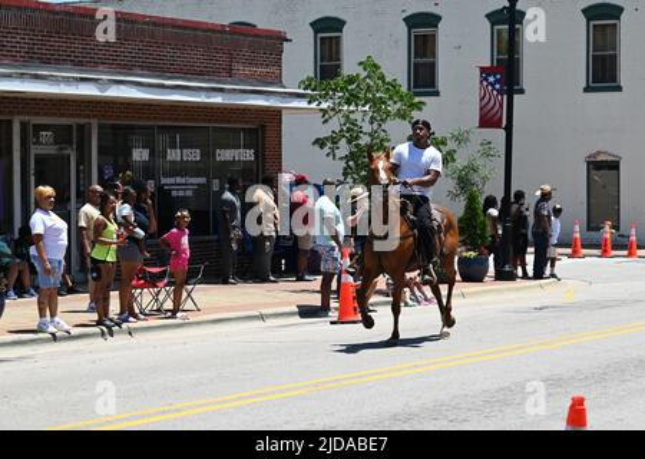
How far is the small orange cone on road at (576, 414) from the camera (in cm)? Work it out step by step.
Opposite edges: (576, 395), (576, 429)
Real size ≈ 21.1 cm
Apparent size = 429 − 395 = 34 px
Focal length ≈ 1340 px
Depth = focal length × real size ÷ apparent size = 1340 × 21.1 ÷ 34 = 831.6 cm
